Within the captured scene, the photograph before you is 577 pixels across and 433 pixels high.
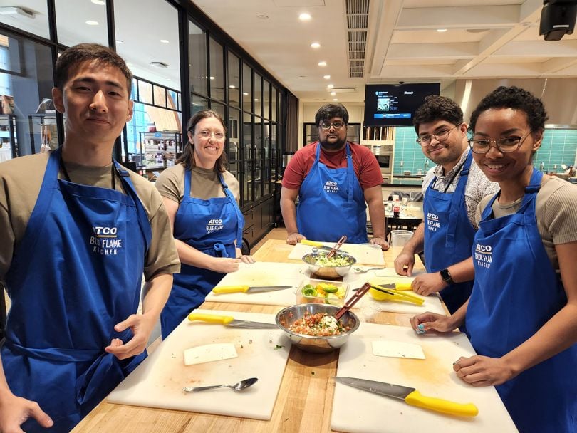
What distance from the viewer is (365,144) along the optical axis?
838 centimetres

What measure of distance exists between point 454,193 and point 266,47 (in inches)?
161

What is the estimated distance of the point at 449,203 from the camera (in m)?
1.66

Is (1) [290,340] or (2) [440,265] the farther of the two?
(2) [440,265]

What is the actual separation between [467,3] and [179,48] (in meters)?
2.94

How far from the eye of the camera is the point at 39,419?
2.60 ft

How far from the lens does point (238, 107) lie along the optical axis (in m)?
5.39

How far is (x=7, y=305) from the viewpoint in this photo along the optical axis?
82.8 inches

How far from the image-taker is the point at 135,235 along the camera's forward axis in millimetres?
1090

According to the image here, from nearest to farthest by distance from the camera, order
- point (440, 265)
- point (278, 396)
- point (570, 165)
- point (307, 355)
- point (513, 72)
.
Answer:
1. point (278, 396)
2. point (307, 355)
3. point (440, 265)
4. point (513, 72)
5. point (570, 165)

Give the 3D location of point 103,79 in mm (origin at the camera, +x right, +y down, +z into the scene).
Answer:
(-497, -369, 985)

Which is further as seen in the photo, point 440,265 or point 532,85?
point 532,85

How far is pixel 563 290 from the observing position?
3.41 feet

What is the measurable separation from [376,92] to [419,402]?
6164mm

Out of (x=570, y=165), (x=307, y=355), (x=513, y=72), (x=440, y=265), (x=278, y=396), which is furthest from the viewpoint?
(x=570, y=165)

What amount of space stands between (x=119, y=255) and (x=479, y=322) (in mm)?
1126

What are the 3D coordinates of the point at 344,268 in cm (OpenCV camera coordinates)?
(25, 23, 162)

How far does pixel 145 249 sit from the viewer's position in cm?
116

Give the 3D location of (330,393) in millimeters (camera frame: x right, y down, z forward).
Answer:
(102, 435, 899)

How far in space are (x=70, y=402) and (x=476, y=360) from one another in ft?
3.46

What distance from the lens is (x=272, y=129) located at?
7.57 m

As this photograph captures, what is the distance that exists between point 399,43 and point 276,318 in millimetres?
4982

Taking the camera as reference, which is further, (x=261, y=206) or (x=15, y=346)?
(x=261, y=206)
